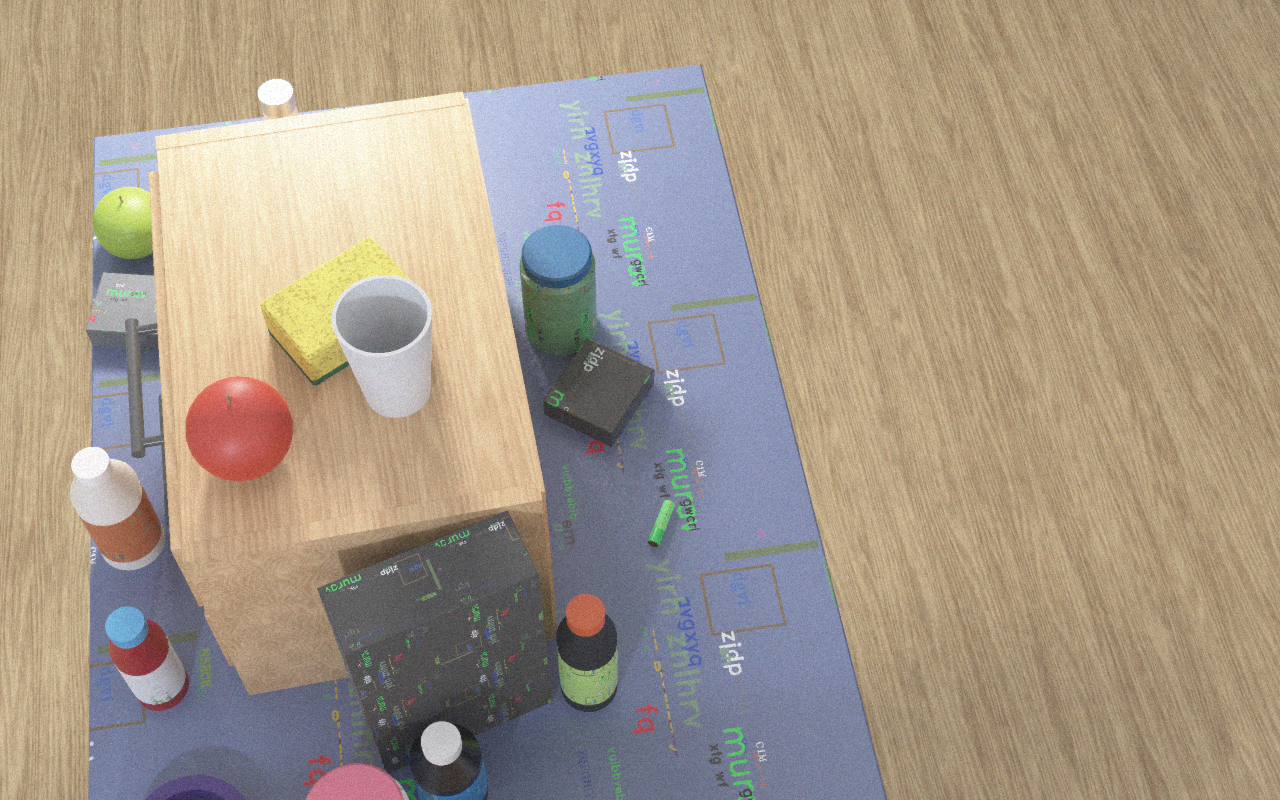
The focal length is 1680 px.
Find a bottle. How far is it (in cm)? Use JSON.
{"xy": [146, 659], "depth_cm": 132.1}
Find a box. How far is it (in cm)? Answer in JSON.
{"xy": [443, 636], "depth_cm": 120.9}
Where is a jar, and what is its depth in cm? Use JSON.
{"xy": [558, 289], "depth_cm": 149.8}
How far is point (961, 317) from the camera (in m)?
2.773
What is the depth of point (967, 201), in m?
2.904
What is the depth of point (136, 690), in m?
1.362
